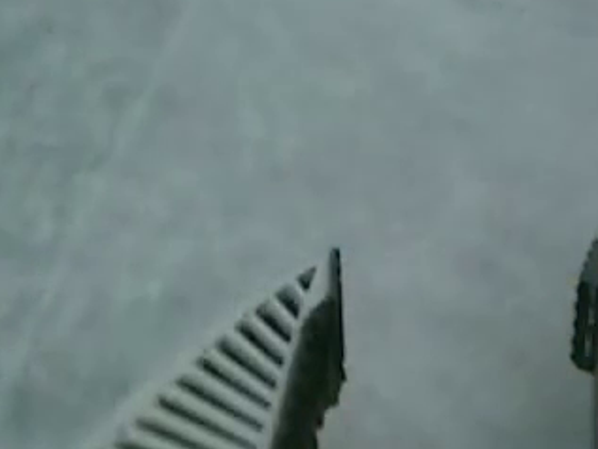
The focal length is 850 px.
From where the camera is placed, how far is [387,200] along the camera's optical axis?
373mm

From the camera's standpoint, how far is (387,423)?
331 millimetres

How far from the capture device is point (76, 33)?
1.380 ft

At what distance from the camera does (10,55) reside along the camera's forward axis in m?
0.416

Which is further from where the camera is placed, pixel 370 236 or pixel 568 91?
pixel 568 91

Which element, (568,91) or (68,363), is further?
(568,91)

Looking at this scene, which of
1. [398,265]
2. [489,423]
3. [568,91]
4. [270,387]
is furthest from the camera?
[568,91]

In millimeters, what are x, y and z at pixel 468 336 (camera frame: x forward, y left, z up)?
(344, -68, -45)

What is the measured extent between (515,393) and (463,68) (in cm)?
15.8

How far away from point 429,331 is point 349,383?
38 mm

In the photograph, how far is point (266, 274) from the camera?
1.180 ft

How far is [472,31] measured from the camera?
1.361 feet

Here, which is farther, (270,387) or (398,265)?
(398,265)

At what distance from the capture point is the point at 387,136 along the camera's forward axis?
38.8 centimetres

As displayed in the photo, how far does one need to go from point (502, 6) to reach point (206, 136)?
165 mm

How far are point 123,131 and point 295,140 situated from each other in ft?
0.251

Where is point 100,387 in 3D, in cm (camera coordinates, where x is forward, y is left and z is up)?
(34.3, 7.3, -6.0)

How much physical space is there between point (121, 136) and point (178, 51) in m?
0.052

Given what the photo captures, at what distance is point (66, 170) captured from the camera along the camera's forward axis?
0.386 metres

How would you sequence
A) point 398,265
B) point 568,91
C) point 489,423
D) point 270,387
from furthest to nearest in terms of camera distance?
1. point 568,91
2. point 398,265
3. point 489,423
4. point 270,387

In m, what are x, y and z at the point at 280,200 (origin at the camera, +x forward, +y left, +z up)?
(0.375, 0.008, 0.010)

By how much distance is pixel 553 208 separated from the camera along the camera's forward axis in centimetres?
36.8

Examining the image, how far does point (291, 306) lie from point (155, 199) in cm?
26.9
